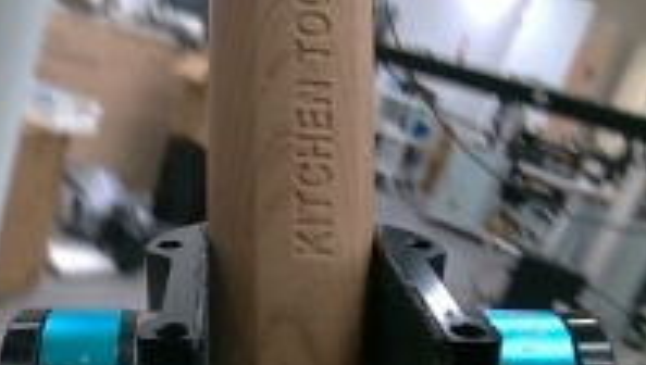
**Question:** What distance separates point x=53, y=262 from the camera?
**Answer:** Point x=53, y=262 sits about 2234 millimeters away.

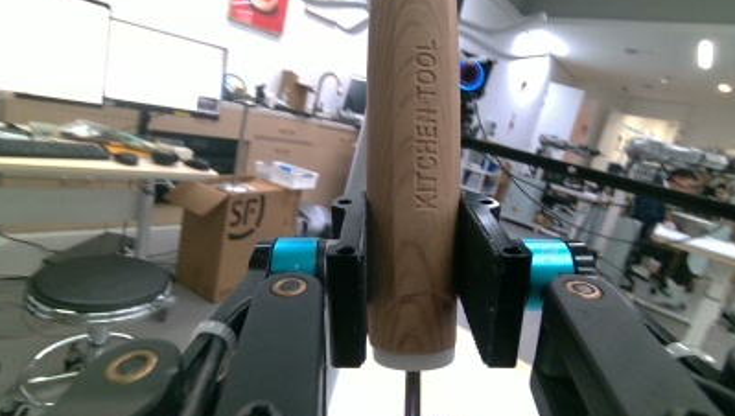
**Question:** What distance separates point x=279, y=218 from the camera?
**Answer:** Point x=279, y=218 sits about 2028 millimeters away.

